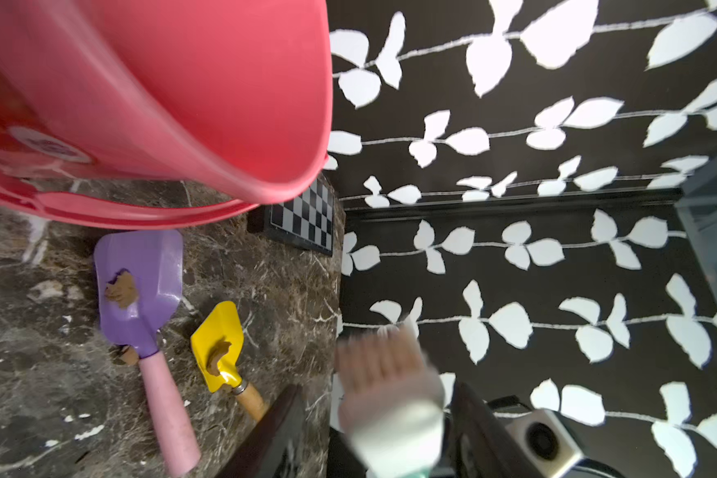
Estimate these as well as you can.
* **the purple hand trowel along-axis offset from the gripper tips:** 14 cm
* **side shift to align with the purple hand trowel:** Left 19 cm
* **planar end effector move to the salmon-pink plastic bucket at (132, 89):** Left 6 cm, then up 9 cm
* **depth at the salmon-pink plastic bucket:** 7 cm
